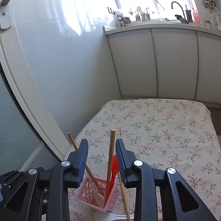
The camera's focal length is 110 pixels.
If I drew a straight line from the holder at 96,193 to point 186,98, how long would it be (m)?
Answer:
1.095 m
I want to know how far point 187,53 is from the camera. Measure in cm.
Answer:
67.8 cm
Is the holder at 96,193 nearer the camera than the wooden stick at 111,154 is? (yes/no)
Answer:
No
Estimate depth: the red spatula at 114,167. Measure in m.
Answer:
0.203 m
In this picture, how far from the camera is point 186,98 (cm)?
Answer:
91.6 cm
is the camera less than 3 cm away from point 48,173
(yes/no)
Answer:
No
